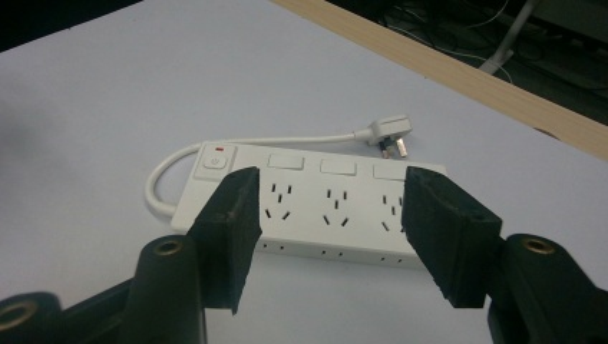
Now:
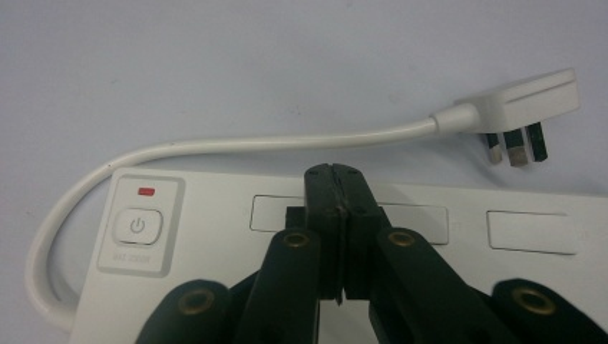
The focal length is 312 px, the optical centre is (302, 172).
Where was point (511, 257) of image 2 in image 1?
[381, 180]
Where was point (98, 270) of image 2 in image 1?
[193, 178]
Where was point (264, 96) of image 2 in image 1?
[274, 124]
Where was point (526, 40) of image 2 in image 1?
[403, 112]
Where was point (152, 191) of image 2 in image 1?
[222, 149]
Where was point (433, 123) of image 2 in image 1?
[353, 135]
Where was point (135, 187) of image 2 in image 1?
[214, 147]
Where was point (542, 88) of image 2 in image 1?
[395, 119]
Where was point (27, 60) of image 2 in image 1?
[146, 99]
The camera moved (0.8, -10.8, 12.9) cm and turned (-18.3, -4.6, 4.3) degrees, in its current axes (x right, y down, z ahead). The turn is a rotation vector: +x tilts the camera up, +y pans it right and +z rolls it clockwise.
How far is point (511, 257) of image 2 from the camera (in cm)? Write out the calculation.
Same point in image 1: (381, 180)
Lens distortion: small
Without the rotation = (381, 180) rotated by (18.3, 4.6, -4.3) degrees = (409, 69)
Shift in y = 69 - 257 = -188 px
Pixels from centre = 69 - 172 = -103 px
Depth = (focal length * move down - pixels from centre * move ahead) / shift = (312 * (-10.8) - (-103) * 12.9) / (-188) = (-3369.6 - (-1328.7)) / (-188) = -2040.9 / (-188) = 10.9 cm
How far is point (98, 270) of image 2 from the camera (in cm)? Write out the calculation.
Same point in image 1: (193, 178)
Lens distortion: small
Without the rotation = (193, 178) rotated by (18.3, 4.6, -4.3) degrees = (214, 84)
Shift in y = 84 - 270 = -186 px
Pixels from centre = 84 - 172 = -88 px
Depth = (focal length * move down - pixels from centre * move ahead) / shift = (312 * (-10.8) - (-88) * 12.9) / (-186) = (-3369.6 - (-1135.2)) / (-186) = -2234.4 / (-186) = 12.0 cm
